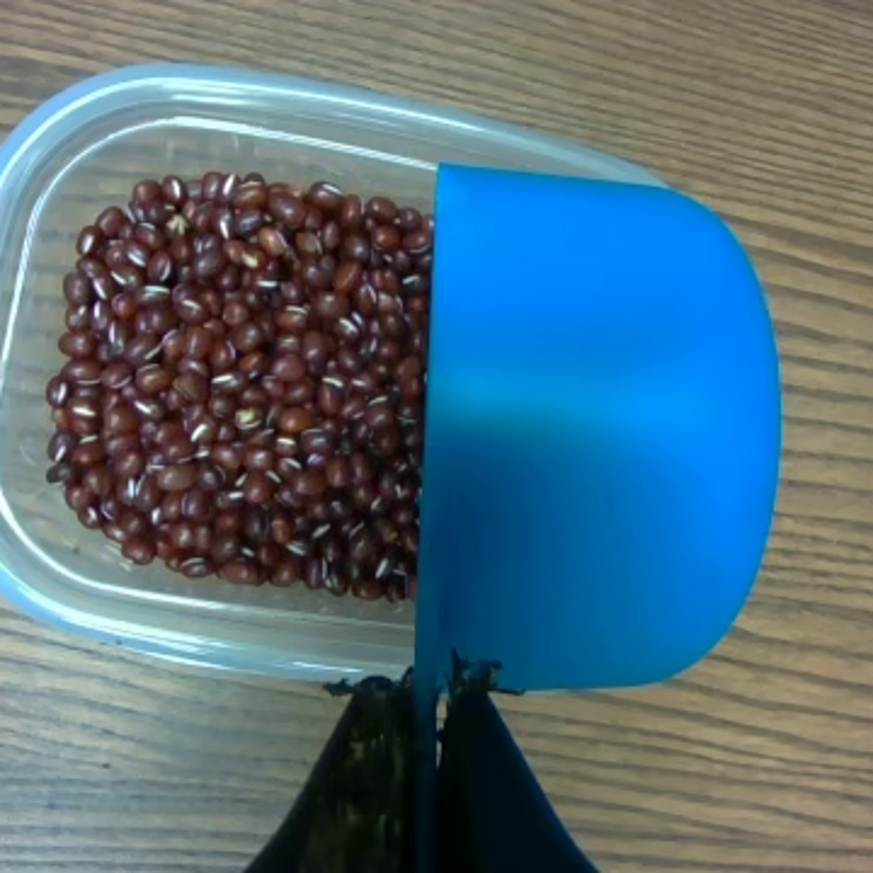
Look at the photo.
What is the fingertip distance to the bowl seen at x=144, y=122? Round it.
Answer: roughly 13 cm
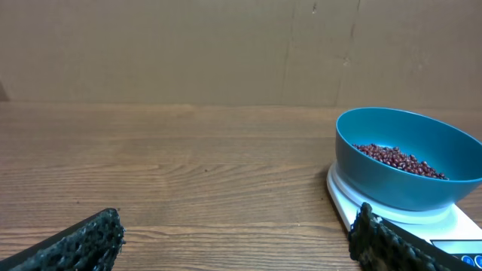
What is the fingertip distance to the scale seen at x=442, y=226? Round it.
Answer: roughly 31 cm
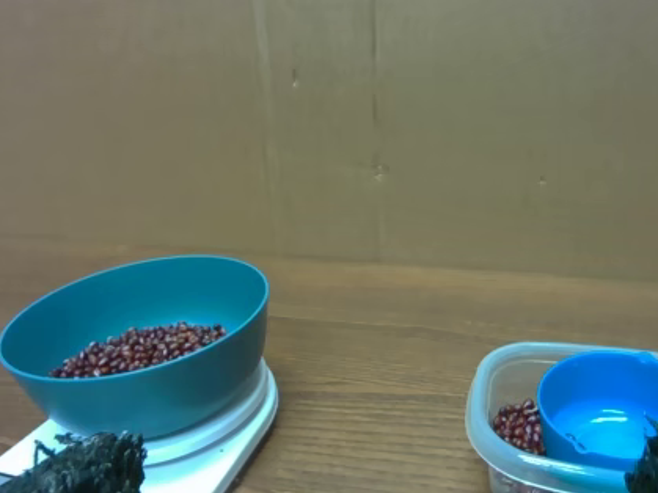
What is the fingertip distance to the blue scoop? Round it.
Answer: roughly 27 cm
